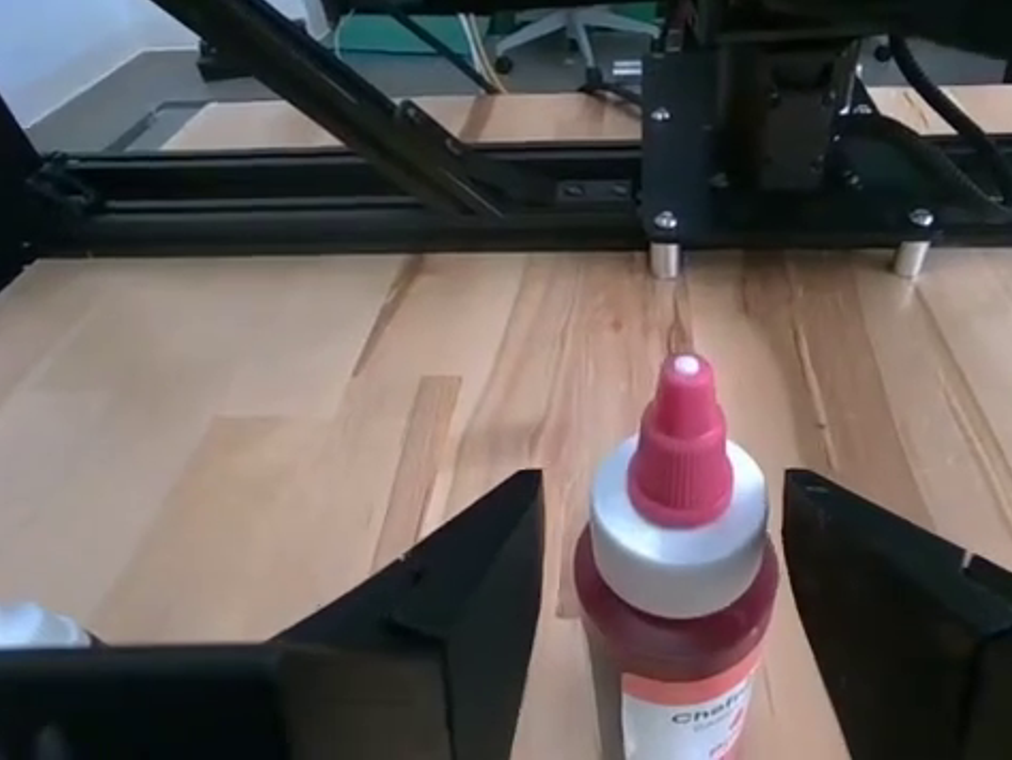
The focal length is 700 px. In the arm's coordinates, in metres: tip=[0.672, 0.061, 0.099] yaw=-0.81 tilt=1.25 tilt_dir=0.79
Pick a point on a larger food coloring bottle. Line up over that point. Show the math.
Larger food coloring bottle: at (673, 600)
Going straight down, the gripper lands at: (674, 498)
Offset right in the image ≈ -0.001 m
Offset up in the image ≈ -0.014 m
Image right, in the arm's axes = (cos(yaw), sin(yaw)) = (cos(-0.81), sin(-0.81)) = (0.689, -0.724)
Image up, in the arm's axes = (-sin(yaw), cos(yaw)) = (0.724, 0.689)
Move = offset right · image right + offset up · image up = -0.001 · (0.689, -0.724) + (-0.014) · (0.724, 0.689) = (-0.011, -0.009) m
Goal = tip + move = (0.672, 0.061) + (-0.011, -0.009) = (0.661, 0.052) m
Distance to move = √((-0.011)² + (-0.009)²) = 0.014 m
Lined up to begin with (within 0.02 m)? 0.014 < 0.02, so yes
